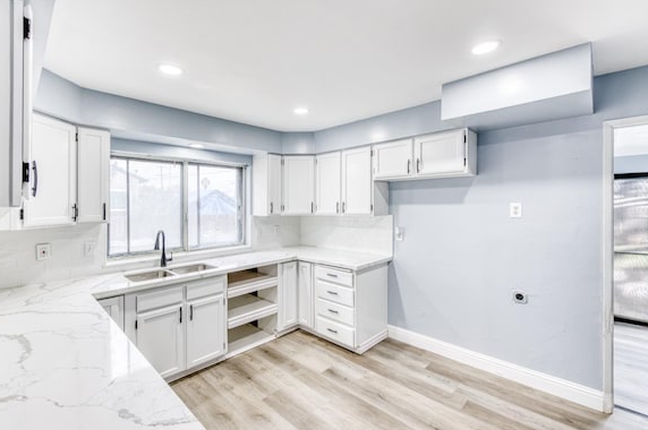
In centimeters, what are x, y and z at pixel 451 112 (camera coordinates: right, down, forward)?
(95, -77, 239)

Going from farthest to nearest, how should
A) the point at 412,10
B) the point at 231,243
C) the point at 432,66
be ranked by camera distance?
the point at 231,243 > the point at 432,66 > the point at 412,10

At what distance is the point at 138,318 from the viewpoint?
2.29 metres

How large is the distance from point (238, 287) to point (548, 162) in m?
2.90

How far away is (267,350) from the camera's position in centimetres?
313

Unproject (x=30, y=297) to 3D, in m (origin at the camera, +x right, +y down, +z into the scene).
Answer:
(-1.87, 0.52, 1.93)

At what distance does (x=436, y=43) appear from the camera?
1856 mm

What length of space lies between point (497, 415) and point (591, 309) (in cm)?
104

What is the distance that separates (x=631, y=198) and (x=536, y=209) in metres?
2.77

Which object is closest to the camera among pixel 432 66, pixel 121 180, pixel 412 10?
pixel 412 10

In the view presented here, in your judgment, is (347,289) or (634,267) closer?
(347,289)

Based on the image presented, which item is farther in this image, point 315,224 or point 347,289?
point 315,224

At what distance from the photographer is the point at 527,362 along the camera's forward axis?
8.53 feet

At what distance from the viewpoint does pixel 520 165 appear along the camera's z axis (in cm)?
263

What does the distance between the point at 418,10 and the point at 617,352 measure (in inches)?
151

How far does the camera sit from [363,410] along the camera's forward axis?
2.25 m

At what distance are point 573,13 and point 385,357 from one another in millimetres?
2854

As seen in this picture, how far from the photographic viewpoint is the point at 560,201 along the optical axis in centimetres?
245

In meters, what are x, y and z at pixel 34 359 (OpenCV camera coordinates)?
(-1.07, 0.54, 1.12)

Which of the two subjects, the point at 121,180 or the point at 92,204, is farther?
the point at 121,180

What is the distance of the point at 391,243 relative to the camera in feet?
11.5

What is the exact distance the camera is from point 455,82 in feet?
7.78

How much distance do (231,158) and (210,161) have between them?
0.30 metres
